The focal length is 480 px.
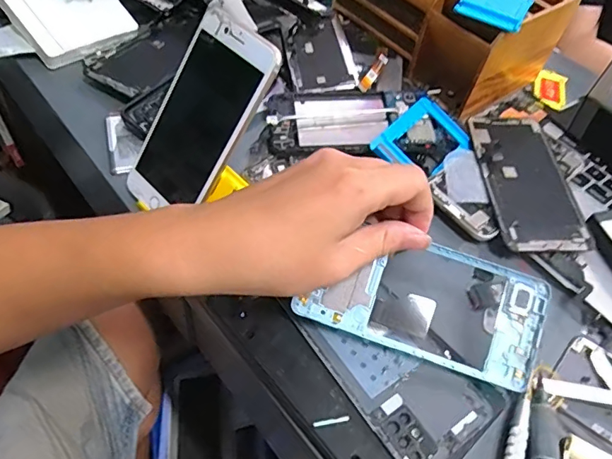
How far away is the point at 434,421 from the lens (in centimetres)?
29.0

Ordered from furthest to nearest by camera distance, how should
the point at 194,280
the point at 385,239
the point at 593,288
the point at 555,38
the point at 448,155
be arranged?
the point at 555,38
the point at 448,155
the point at 593,288
the point at 385,239
the point at 194,280

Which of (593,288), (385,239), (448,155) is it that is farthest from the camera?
(448,155)

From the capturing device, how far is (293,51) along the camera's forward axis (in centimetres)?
50.2

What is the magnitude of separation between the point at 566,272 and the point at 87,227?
1.137 ft

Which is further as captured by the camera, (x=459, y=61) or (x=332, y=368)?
(x=459, y=61)

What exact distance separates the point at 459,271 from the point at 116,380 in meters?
0.379

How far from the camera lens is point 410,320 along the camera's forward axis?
1.014 ft

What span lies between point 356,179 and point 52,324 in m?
0.213

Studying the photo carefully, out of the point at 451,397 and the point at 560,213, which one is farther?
the point at 560,213

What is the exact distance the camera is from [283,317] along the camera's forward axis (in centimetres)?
32.1

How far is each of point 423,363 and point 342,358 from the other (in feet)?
0.176

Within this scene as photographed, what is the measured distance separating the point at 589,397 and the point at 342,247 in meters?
0.203

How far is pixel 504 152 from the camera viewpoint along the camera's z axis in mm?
432

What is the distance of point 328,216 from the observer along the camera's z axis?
10.09 inches

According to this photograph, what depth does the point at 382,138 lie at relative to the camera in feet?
1.424

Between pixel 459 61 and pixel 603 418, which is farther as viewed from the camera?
pixel 459 61

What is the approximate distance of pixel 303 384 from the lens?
0.982 feet

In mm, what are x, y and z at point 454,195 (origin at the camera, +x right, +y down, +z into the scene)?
(126, -29, 409)

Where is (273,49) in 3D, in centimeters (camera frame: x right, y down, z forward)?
(-2.1, -11.6, 31.0)

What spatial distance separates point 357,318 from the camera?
0.311m

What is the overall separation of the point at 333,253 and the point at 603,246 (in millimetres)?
249

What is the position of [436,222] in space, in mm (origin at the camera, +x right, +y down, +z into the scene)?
(109, -6, 399)
